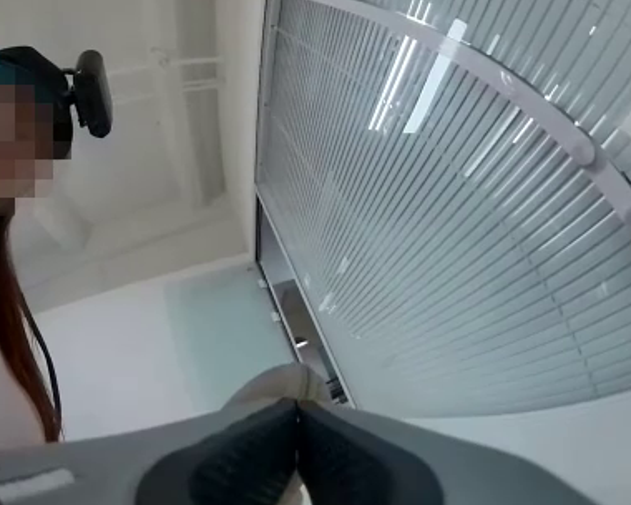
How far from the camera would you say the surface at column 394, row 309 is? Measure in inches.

26.5 inches

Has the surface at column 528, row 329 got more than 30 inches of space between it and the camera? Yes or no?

no

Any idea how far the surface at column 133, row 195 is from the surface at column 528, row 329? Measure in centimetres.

318.8 centimetres

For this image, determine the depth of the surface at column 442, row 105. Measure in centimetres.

40.6 centimetres

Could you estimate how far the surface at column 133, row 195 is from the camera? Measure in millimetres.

2349 millimetres

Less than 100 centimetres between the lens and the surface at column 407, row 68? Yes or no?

yes

